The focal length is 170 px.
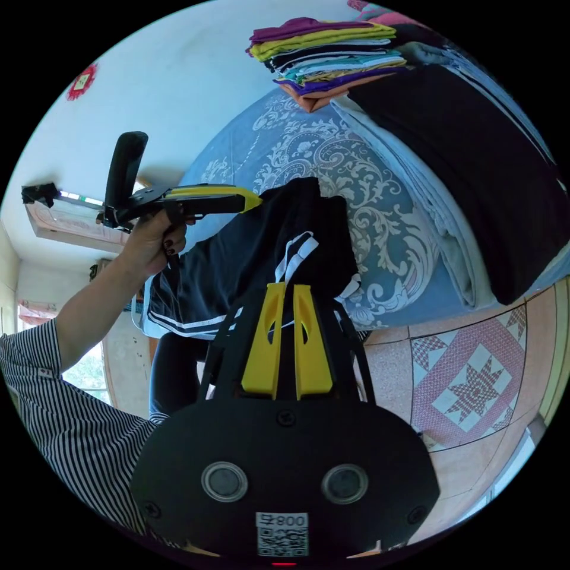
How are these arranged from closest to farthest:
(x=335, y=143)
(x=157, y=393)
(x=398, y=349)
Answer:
(x=335, y=143), (x=157, y=393), (x=398, y=349)

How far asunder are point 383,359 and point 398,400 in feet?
0.826

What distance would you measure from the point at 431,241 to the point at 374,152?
0.639ft

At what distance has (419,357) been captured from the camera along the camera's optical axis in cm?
62.0

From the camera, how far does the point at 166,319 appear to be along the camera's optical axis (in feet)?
1.907

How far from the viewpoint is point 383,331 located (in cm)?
74.2

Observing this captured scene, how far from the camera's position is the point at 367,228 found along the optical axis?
0.716ft

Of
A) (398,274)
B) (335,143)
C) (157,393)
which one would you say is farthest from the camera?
(157,393)

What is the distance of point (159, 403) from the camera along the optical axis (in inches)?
14.79

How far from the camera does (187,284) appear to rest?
0.485 m

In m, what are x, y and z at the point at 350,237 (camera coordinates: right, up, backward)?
(0.093, 0.079, -0.231)

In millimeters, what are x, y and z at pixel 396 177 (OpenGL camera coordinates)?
(175, 181, -198)

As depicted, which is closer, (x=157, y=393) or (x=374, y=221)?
(x=374, y=221)

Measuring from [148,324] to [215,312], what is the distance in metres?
0.993

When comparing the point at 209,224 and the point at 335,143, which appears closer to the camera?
the point at 335,143

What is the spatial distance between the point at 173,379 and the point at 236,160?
2.696ft

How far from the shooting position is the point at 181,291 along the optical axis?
0.490 m

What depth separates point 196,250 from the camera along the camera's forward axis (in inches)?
18.54

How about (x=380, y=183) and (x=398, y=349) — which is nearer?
(x=380, y=183)

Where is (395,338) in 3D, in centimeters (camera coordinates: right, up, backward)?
(52.7, -23.4, -70.5)

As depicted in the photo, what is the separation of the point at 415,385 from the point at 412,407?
0.444 feet

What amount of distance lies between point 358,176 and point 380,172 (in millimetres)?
39

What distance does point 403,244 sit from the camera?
0.187m
